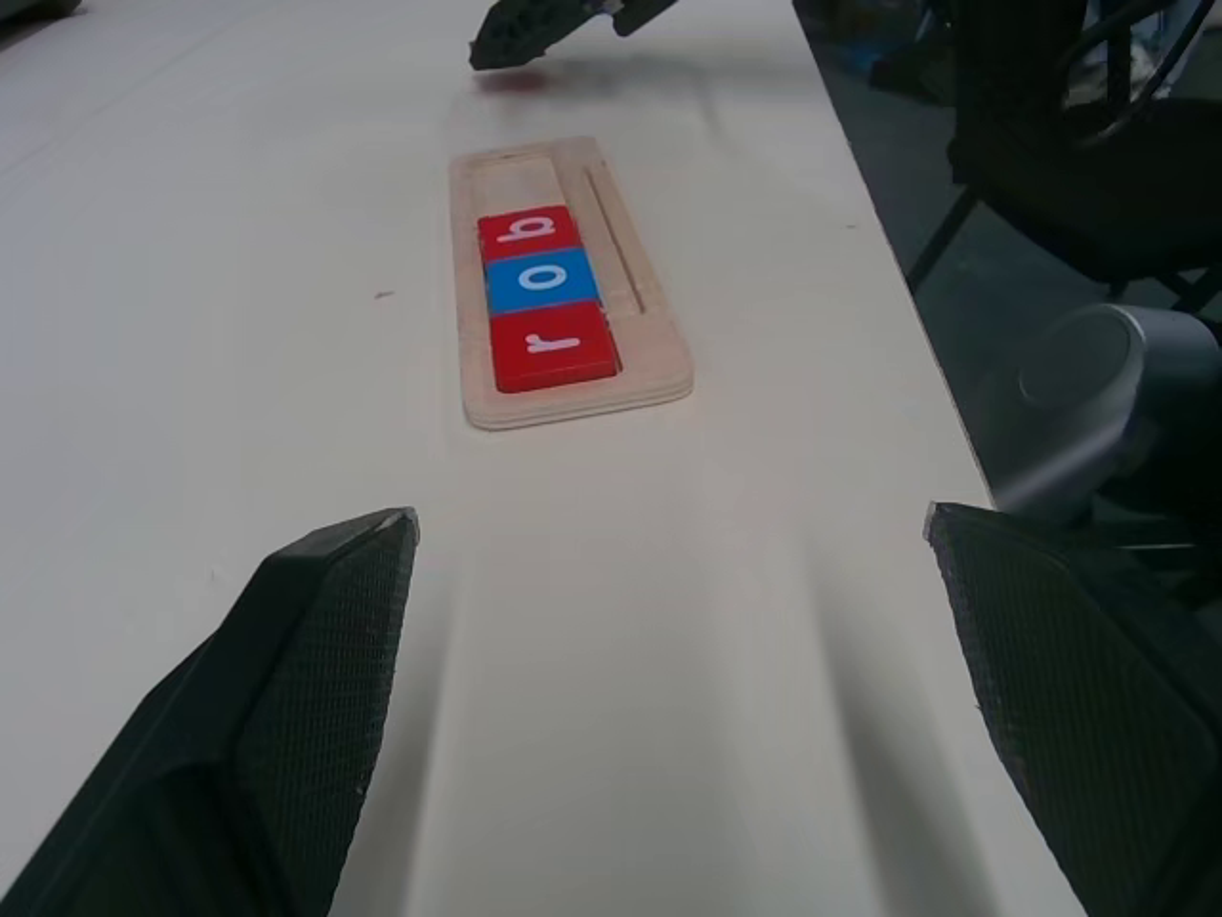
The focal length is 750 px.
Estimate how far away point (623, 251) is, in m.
0.251
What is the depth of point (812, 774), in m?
0.132
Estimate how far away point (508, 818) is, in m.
0.129
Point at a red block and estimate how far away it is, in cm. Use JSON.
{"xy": [545, 348], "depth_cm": 21.1}
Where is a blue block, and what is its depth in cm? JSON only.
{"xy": [531, 281], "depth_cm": 23.4}
